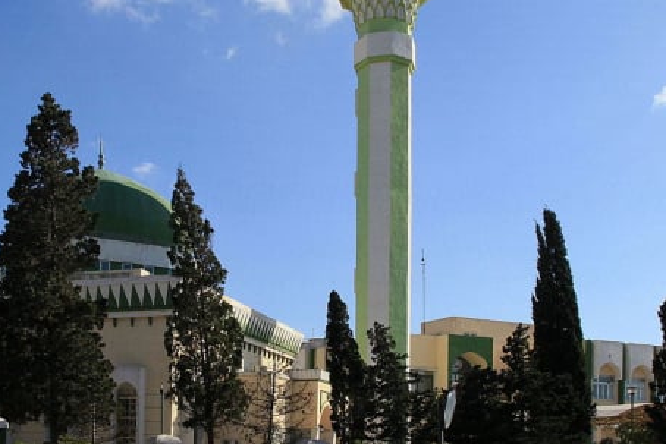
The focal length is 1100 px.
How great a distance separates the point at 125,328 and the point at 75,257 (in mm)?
6271

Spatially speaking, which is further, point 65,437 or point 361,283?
point 361,283

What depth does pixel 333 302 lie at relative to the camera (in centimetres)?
3167

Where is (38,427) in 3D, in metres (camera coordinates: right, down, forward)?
(-8.18, 5.72, 30.25)

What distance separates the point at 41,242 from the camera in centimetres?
2422

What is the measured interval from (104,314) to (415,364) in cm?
2086

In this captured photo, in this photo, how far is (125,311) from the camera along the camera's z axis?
3059cm

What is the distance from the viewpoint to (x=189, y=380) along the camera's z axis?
25566 millimetres

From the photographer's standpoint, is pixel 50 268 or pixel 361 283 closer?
pixel 50 268

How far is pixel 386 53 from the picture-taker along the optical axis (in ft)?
115

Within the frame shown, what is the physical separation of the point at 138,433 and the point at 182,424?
4.43 m

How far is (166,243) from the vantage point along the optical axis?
3807 centimetres

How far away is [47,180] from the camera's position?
24.6 meters

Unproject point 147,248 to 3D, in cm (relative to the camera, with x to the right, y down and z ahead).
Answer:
(-635, 91, 3728)

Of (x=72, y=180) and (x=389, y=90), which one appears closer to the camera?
(x=72, y=180)

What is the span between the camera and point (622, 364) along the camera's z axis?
51.6 m

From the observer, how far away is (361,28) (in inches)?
1418

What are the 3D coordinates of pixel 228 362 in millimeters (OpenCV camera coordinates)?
(-2481, 3325, 25928)

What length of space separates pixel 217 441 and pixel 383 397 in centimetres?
679

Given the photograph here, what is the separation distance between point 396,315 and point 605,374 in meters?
21.2

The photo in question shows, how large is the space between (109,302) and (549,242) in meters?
13.3
